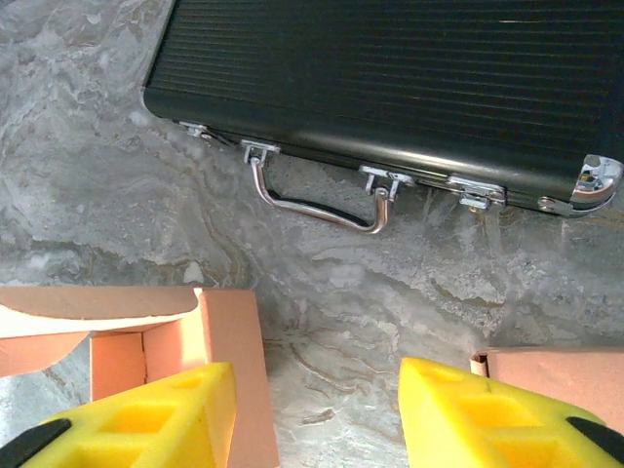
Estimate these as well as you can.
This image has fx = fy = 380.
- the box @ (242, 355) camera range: 23 cm
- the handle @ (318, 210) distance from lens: 26 cm
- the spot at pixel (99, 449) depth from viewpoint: 6 cm
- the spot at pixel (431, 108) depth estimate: 18 cm
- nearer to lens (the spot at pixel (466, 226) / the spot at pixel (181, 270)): the spot at pixel (466, 226)
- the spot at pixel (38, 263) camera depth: 41 cm
